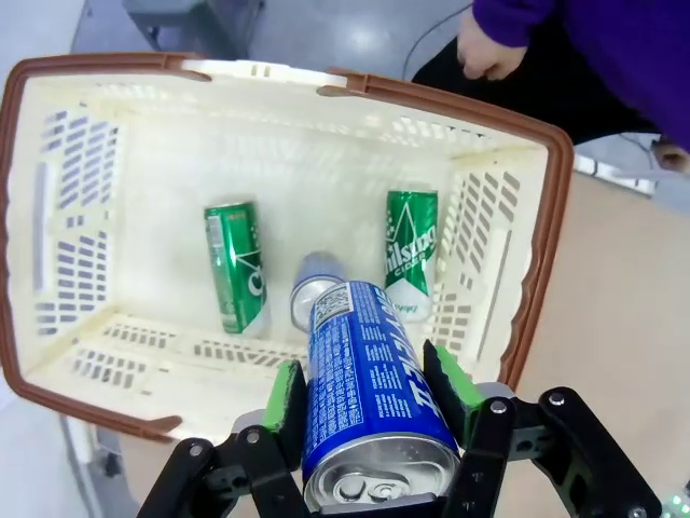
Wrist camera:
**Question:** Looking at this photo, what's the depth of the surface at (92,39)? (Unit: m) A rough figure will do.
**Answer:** About 1.10 m

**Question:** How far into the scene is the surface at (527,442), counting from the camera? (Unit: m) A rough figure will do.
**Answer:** About 0.10 m

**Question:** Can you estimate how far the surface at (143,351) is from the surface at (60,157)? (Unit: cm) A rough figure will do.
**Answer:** About 20 cm

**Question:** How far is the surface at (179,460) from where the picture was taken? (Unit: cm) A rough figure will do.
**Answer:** About 9 cm

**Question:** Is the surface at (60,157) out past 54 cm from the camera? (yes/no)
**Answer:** No

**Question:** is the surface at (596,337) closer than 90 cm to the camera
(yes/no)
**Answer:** Yes

